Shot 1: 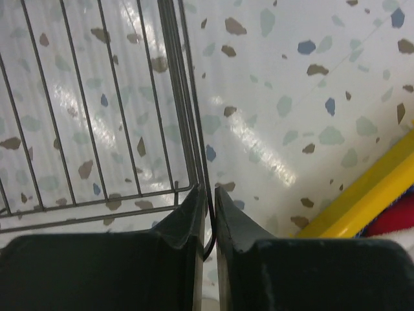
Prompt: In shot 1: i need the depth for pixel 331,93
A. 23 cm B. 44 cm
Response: A

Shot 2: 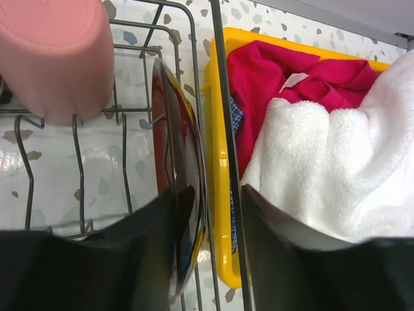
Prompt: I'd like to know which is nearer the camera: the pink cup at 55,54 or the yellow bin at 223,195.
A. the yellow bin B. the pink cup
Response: B

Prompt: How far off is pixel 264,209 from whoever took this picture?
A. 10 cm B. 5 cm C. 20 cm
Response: A

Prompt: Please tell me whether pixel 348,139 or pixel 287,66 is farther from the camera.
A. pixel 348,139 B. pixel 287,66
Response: B

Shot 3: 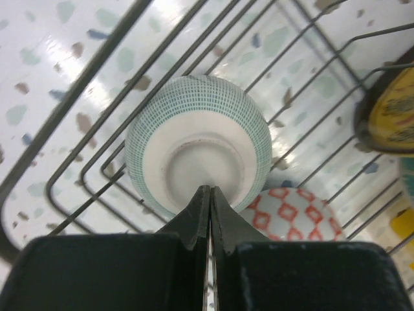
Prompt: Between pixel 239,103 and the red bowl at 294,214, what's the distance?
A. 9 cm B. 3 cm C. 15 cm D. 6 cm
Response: A

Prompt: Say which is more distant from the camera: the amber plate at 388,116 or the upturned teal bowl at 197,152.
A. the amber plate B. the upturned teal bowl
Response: A

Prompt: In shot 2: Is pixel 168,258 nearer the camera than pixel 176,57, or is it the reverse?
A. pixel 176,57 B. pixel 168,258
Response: B

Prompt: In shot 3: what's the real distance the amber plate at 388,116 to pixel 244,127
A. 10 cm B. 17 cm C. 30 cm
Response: A

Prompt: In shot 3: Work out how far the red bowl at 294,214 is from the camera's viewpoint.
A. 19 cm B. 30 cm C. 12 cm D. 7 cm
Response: A

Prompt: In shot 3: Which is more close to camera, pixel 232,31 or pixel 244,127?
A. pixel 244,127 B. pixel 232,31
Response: A

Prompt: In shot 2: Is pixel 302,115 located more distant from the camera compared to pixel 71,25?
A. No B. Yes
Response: B

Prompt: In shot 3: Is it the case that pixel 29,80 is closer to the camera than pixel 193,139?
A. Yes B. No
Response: B

